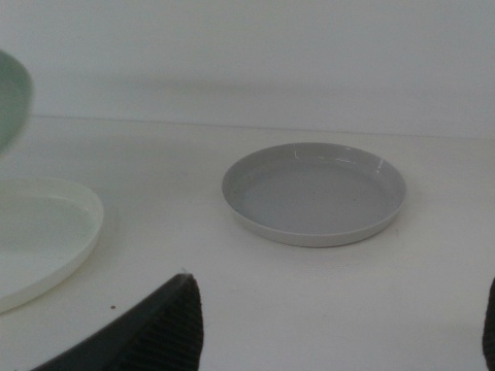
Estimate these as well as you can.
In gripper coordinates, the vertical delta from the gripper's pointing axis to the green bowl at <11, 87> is 2 centimeters up.
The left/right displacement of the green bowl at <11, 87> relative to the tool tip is 25 centimeters to the left.
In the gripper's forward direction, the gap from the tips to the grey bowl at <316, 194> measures 35 centimeters.
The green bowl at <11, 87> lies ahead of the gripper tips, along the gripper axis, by 27 centimeters.
